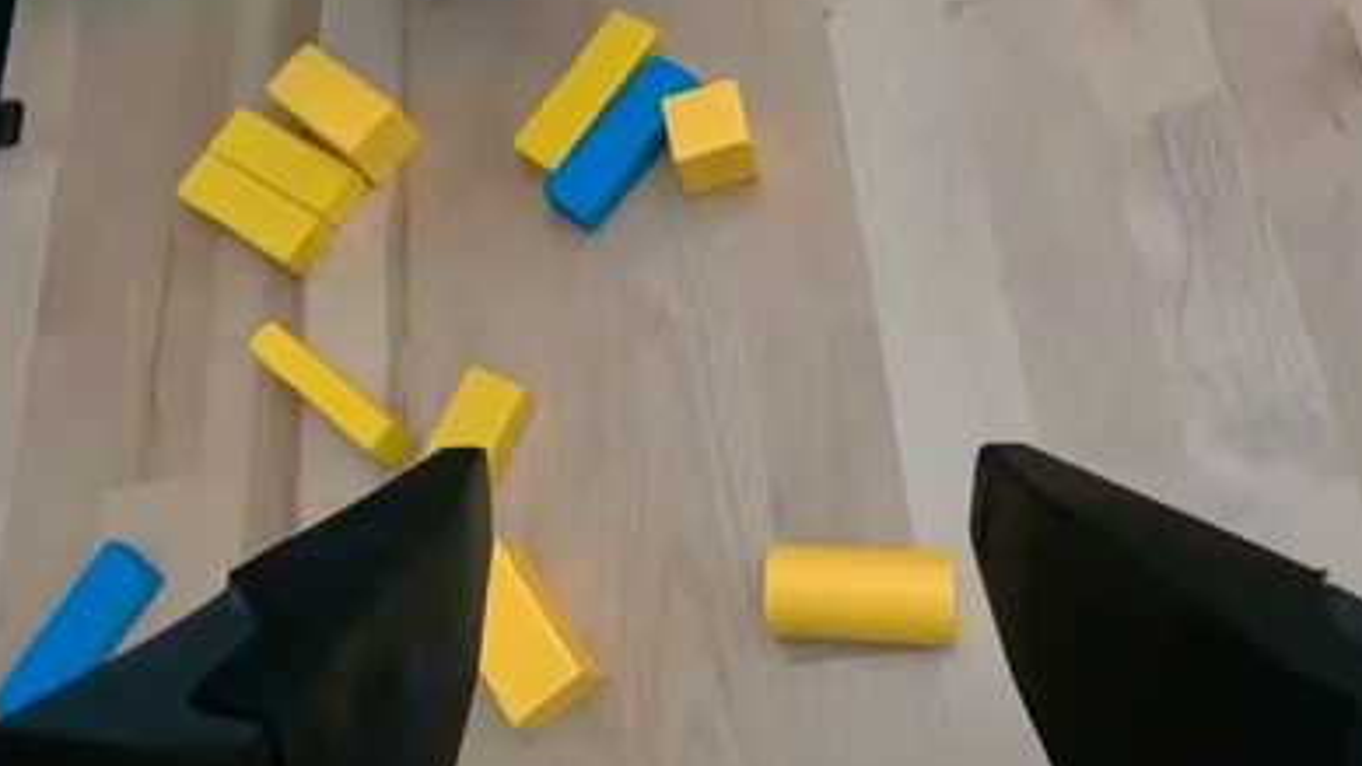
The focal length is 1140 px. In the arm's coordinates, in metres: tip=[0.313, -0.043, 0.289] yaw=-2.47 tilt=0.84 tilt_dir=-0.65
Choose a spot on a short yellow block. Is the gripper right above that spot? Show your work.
Short yellow block: pixel (320, 89)
Spot straight below the gripper: (905, 731)
Offset right in the image: about -0.219 m
Offset up in the image: about 0.262 m
Image right, in the arm's axes = (cos(yaw), sin(yaw)) = (cos(-2.47), sin(-2.47)) = (-0.783, -0.622)
Image up, in the arm's axes = (-sin(yaw), cos(yaw)) = (0.622, -0.783)
Move = offset right * image right + offset up * image up = -0.219 * (-0.783, -0.622) + 0.262 * (0.622, -0.783) = (0.334, -0.069) m
New position = tip + move = (0.313, -0.043) + (0.334, -0.069) = (0.647, -0.112) m
Length of the move = sqrt(0.334^2 + (-0.069)^2) = 0.341 m
Lined up (within 0.02 m)? 0.341 >= 0.02, so no
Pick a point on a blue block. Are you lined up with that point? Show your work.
Blue block: pixel (621, 141)
Spot straight below the gripper: (905, 731)
Offset right in the image: about -0.088 m
Offset up in the image: about 0.223 m
Image right, in the arm's axes = (cos(yaw), sin(yaw)) = (cos(-2.47), sin(-2.47)) = (-0.783, -0.622)
Image up, in the arm's axes = (-sin(yaw), cos(yaw)) = (0.622, -0.783)
Move = offset right * image right + offset up * image up = -0.088 * (-0.783, -0.622) + 0.223 * (0.622, -0.783) = (0.208, -0.120) m
New position = tip + move = (0.313, -0.043) + (0.208, -0.120) = (0.521, -0.163) m
Length of the move = sqrt(0.208^2 + (-0.120)^2) = 0.240 m
Lined up (within 0.02 m)? 0.240 >= 0.02, so no
